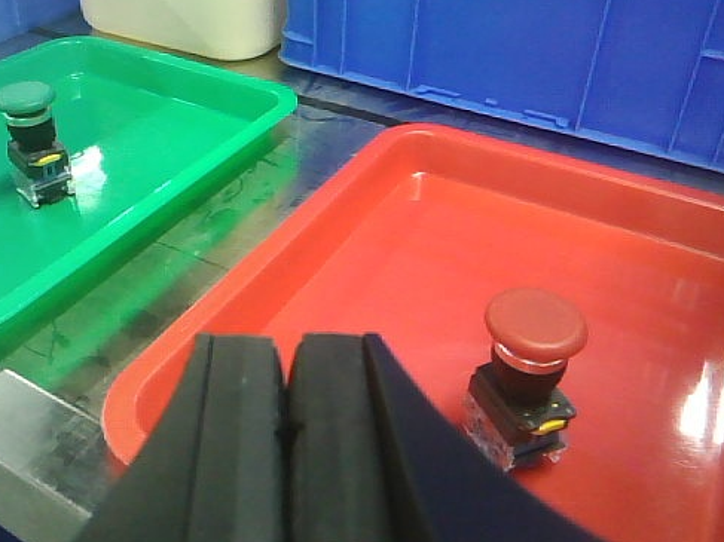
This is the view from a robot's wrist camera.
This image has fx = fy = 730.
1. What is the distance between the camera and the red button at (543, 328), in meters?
0.286 m
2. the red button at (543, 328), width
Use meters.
0.037 m
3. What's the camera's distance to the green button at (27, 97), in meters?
0.459 m
